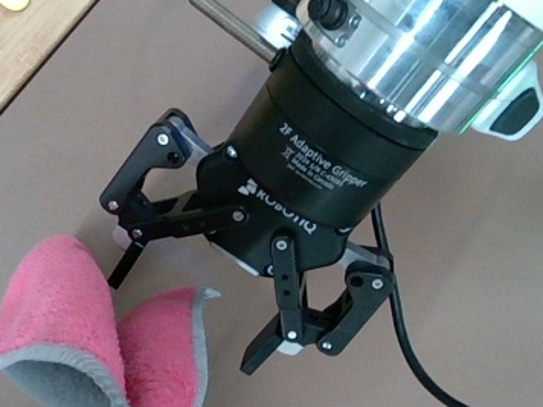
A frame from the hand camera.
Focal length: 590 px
1. Compare the spot at pixel (269, 348) with the spot at pixel (455, 12): which one is closer to the camera?
spot at pixel (455, 12)
2. Say the depth of the spot at pixel (92, 294). (in centimeters) Leave out the unit.
18.5
3. Has the spot at pixel (139, 383) got more than 40 cm of space between it and the camera?
no
4. How far would I have to move to get from the spot at pixel (314, 258) to the spot at pixel (482, 221) in a straight line in centimeters? Leave out the unit.
42.4
5. Estimate the distance between the camera and the spot at pixel (314, 258). (in centimeters) Leave out the unit.
27.6
6. the depth at the spot at pixel (504, 389) in centimeters? Leave out the unit.
64.5
7. How far is the spot at pixel (92, 294) to the spot at pixel (269, 348) in centimeters? Leave out the unit.
14.1
8. Now find how far the spot at pixel (139, 383) is from the spot at pixel (504, 389). (in centimeters) Leave out the unit.
57.1
